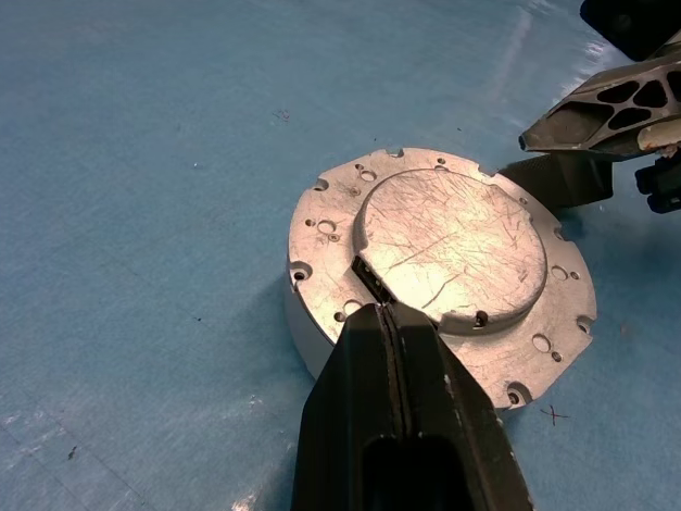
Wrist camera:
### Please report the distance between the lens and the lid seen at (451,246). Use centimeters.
about 11.8 cm

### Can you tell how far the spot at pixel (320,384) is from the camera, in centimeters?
about 7.5 cm

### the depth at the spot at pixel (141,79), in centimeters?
about 22.8 cm

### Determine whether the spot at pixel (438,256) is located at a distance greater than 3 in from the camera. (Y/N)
Y

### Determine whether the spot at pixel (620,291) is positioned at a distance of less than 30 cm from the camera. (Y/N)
Y

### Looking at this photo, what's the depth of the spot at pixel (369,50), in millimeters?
about 311 mm

